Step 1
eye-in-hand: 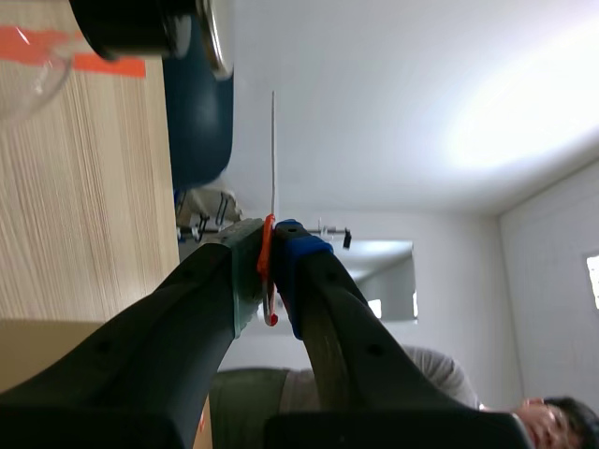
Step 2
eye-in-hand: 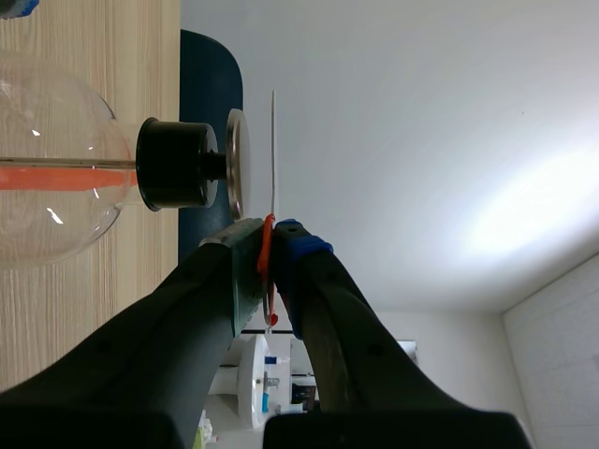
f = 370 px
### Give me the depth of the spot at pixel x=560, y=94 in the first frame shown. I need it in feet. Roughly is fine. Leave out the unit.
4

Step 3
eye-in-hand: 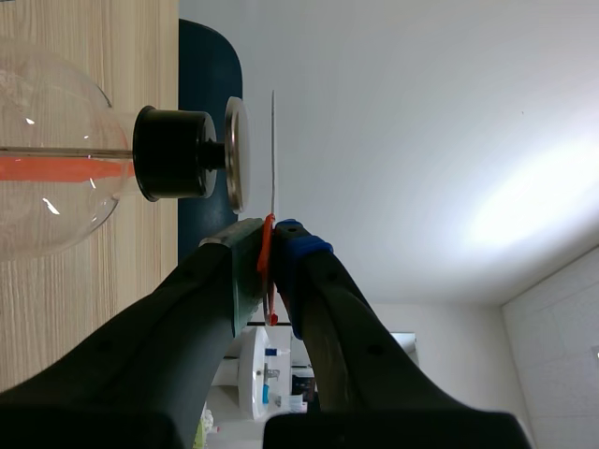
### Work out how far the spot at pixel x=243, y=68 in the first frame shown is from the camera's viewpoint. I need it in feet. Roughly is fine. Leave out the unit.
4

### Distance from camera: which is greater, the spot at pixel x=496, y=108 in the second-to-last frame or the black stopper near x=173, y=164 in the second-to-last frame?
spot at pixel x=496, y=108 in the second-to-last frame

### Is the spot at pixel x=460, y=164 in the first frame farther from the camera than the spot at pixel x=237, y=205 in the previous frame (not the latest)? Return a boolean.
true

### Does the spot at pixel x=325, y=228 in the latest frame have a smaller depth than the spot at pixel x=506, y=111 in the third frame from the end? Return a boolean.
false

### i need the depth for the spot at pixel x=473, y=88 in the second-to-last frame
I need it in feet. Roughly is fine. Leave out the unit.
3

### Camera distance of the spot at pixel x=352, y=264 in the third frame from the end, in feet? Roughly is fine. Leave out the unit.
9

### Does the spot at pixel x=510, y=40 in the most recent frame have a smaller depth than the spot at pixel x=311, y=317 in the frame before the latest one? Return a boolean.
false

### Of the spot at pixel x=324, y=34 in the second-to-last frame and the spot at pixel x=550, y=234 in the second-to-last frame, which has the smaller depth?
spot at pixel x=324, y=34 in the second-to-last frame

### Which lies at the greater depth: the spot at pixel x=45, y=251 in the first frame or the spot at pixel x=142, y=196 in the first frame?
spot at pixel x=142, y=196 in the first frame

